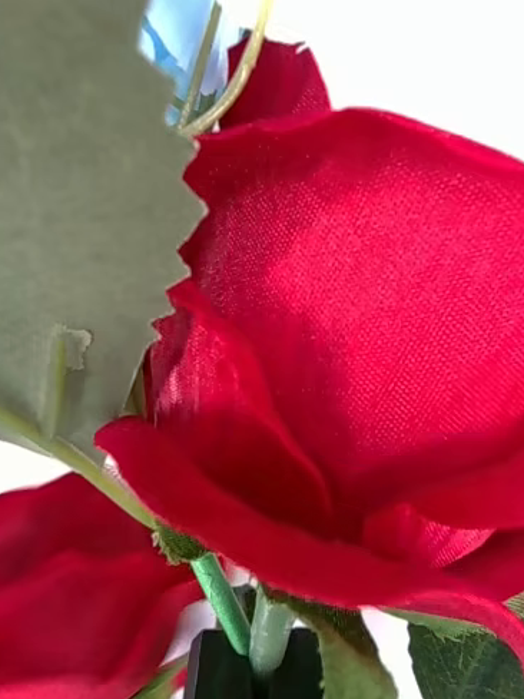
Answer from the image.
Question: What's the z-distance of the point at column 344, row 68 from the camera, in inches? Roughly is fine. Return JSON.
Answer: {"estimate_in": 5}

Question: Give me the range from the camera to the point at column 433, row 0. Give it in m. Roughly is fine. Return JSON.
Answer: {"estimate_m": 0.13}

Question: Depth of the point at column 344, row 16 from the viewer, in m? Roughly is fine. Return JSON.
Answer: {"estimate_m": 0.13}

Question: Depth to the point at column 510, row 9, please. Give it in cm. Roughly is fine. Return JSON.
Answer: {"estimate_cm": 12}

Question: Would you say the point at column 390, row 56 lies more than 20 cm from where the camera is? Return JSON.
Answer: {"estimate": false}

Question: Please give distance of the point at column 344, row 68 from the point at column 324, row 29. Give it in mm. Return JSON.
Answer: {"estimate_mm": 10}

